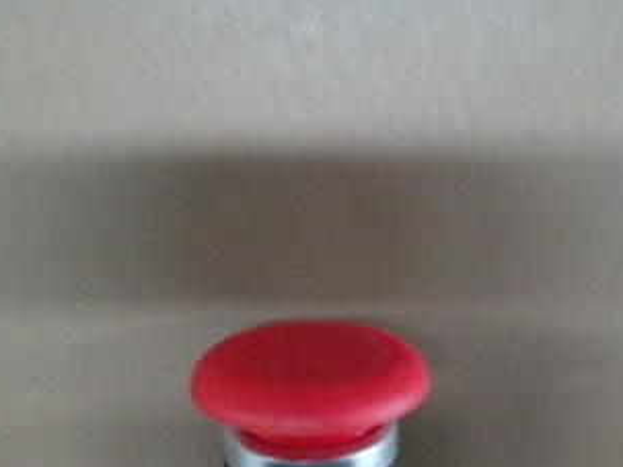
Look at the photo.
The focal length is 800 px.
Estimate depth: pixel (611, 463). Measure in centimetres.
It's about 15.5 cm away.
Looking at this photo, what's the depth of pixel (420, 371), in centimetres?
I'd say 13.2 cm.
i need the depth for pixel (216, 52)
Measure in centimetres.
14.7 cm, roughly.
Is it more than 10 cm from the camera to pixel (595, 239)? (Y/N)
Y
